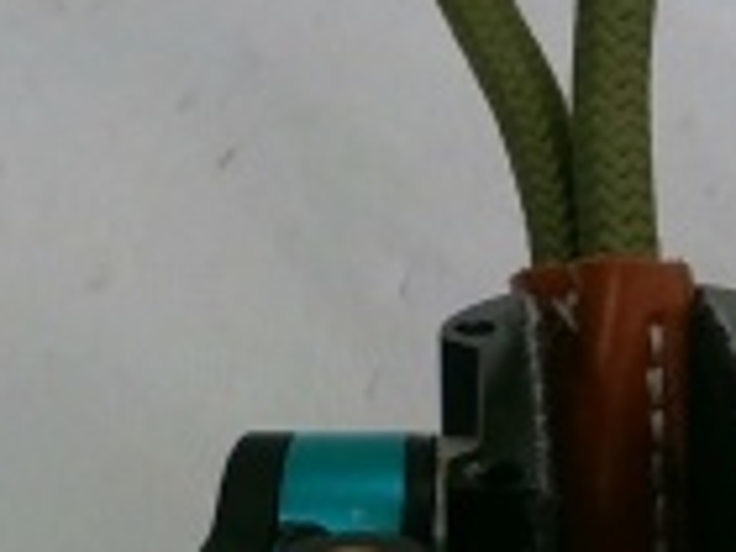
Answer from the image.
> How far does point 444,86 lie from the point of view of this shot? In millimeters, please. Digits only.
219
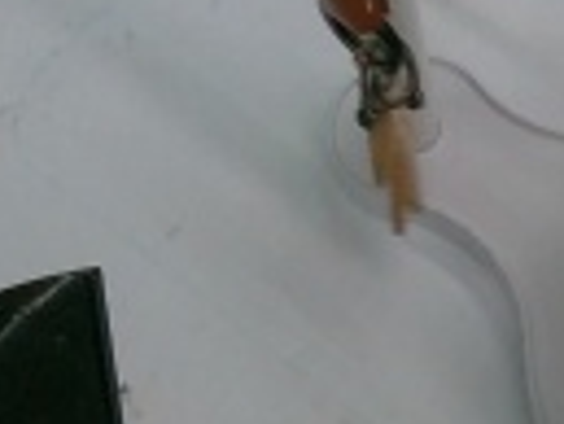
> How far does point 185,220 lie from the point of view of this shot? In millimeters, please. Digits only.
336
